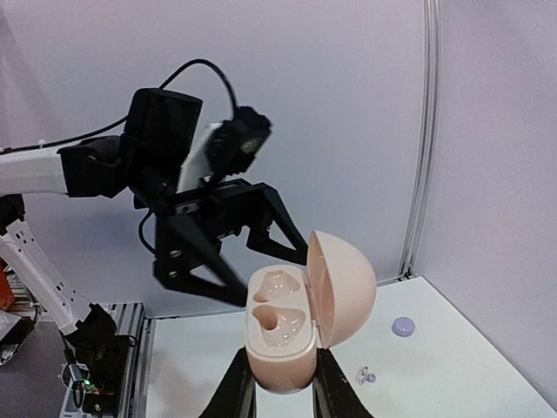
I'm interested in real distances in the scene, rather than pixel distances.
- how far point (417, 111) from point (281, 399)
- 67.9cm
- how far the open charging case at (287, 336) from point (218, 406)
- 2.7cm
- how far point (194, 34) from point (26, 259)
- 48.0cm
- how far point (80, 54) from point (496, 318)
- 99.9cm
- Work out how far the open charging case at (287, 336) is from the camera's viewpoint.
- 7.7cm
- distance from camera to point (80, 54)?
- 42.8cm
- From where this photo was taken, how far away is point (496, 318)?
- 48.7cm
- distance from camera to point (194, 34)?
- 47.4cm
